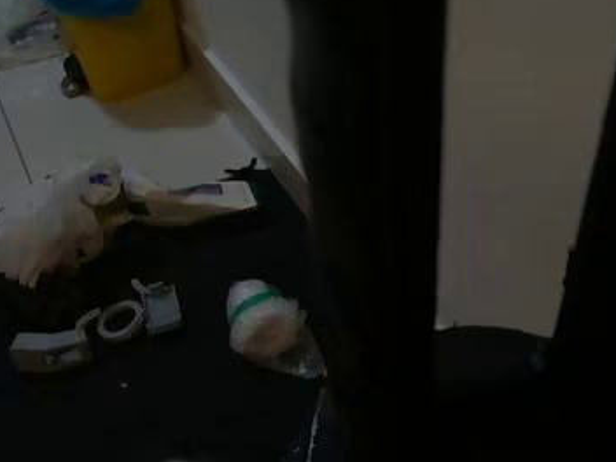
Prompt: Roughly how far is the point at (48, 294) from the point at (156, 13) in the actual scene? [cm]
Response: 51 cm

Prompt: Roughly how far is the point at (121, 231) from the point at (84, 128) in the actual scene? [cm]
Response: 28 cm

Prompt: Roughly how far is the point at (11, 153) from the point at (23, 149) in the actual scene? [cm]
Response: 2 cm

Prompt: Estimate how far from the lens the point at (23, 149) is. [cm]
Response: 115 cm

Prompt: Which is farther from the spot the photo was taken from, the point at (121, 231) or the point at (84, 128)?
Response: The point at (84, 128)

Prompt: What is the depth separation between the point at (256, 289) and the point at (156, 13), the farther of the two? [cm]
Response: 34 cm

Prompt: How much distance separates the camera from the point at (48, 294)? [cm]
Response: 89 cm

